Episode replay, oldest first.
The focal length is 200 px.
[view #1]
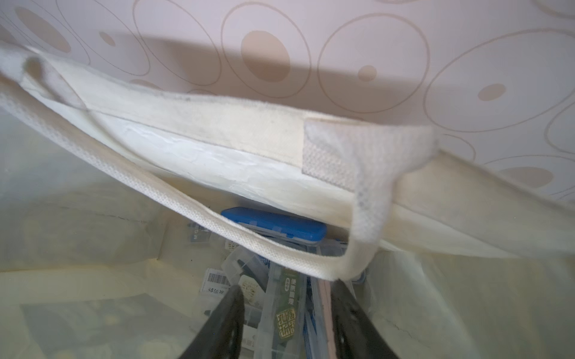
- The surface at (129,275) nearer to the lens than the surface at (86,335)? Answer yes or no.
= no
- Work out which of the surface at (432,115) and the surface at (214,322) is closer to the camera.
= surface at (214,322)
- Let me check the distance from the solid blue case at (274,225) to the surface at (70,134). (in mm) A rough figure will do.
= 206
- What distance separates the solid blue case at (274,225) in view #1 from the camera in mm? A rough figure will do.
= 270
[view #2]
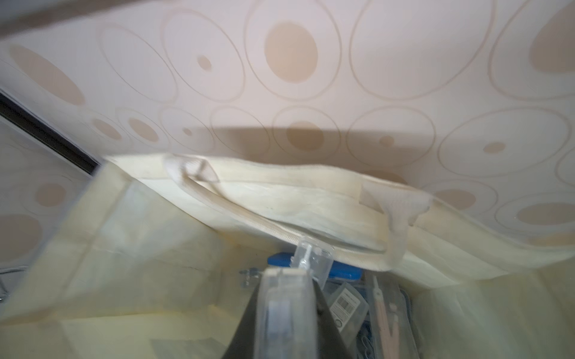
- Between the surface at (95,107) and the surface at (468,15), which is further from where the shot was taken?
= surface at (95,107)
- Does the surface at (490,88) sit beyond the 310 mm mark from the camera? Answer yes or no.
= no
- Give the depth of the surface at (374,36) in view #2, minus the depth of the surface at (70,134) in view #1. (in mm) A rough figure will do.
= 62
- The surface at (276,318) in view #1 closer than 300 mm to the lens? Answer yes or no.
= yes
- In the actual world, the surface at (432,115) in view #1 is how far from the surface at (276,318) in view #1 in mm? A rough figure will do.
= 267
